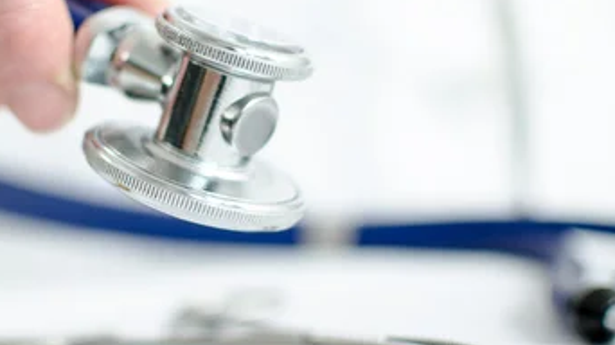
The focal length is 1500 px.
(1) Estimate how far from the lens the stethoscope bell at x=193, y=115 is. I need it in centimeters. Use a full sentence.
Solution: The depth of the stethoscope bell at x=193, y=115 is 30.6 centimeters.
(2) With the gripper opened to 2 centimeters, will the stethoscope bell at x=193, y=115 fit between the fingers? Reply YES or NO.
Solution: NO
